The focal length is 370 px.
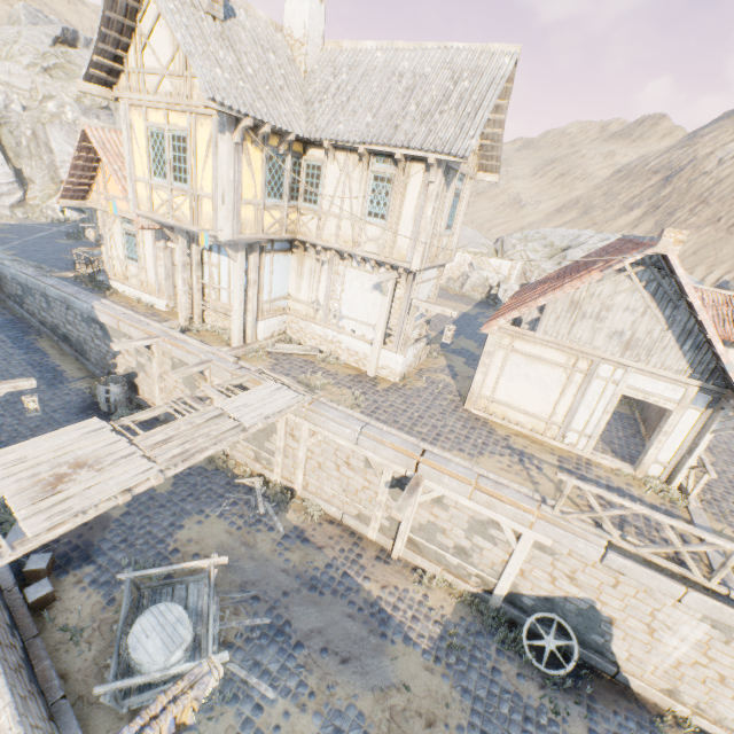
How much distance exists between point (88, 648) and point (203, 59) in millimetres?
12744

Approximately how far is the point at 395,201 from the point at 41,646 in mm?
12901

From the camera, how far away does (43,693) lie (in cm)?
632

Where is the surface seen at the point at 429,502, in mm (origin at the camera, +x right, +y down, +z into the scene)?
(1638, 3561, 9617)

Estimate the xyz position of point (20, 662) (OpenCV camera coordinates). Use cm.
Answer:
(-582, 496, 616)

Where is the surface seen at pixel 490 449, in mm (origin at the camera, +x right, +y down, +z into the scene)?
(3480, 2315, 10359)

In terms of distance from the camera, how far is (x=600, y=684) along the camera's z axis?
8438mm

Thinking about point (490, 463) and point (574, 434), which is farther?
point (574, 434)

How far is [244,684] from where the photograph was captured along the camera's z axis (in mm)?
7320

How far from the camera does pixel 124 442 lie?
7730 mm

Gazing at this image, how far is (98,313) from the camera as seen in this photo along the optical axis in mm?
14102

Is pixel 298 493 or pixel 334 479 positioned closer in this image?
pixel 334 479

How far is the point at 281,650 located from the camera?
794cm

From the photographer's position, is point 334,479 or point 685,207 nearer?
point 334,479

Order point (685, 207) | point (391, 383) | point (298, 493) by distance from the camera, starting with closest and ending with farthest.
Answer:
point (298, 493), point (391, 383), point (685, 207)

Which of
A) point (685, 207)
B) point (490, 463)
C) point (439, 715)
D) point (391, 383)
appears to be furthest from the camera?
point (685, 207)

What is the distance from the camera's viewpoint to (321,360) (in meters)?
13.6

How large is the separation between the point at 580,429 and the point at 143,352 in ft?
49.3

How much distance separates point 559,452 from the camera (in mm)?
10812

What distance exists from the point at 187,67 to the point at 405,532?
1304cm

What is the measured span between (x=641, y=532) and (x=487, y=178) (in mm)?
11798

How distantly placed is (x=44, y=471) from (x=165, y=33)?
10.3 m

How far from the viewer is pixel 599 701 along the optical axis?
8125mm
